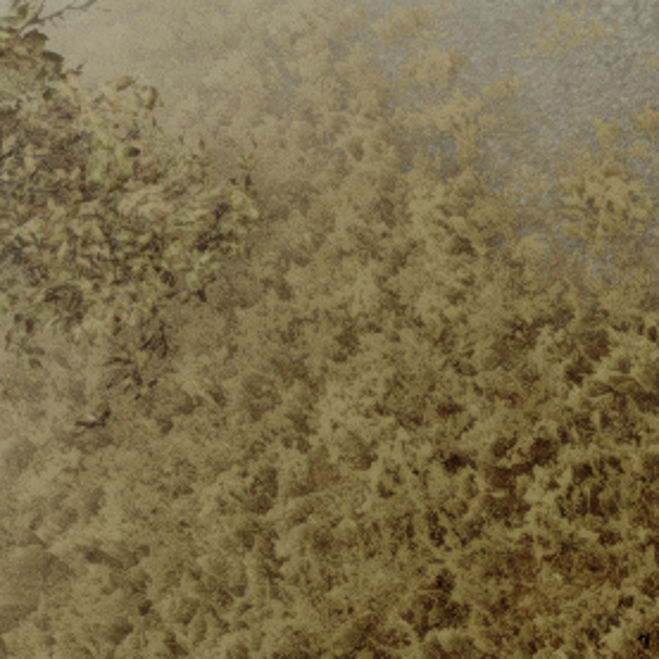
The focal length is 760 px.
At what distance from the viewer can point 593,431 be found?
19.3ft

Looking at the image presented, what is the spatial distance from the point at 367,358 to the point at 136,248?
6.71 ft

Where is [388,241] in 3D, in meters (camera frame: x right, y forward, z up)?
(0.59, 7.31, 0.86)

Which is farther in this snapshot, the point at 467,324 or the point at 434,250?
the point at 434,250

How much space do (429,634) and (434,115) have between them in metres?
4.54

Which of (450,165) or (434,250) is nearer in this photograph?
(434,250)

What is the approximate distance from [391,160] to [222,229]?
1878 mm

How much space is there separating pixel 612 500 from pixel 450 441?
123 centimetres

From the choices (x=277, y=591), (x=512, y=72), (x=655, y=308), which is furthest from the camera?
(x=512, y=72)

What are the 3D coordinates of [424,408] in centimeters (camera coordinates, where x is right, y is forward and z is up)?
(84, 671, -62)

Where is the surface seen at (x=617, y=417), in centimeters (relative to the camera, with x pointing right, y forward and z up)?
(222, 586, -65)

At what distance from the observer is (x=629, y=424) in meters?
5.70

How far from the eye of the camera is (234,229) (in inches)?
292

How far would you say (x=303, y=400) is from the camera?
7.21 m

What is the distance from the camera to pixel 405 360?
21.5ft

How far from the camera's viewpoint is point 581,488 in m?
5.55

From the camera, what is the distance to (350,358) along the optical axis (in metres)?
6.94

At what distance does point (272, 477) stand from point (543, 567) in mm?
2628

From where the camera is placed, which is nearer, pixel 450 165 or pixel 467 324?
pixel 467 324

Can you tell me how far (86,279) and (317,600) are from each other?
9.69 feet

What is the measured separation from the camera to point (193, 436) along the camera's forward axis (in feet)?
22.6

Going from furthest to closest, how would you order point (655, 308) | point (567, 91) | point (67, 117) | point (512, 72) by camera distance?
1. point (512, 72)
2. point (567, 91)
3. point (655, 308)
4. point (67, 117)

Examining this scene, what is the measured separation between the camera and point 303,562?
644 cm
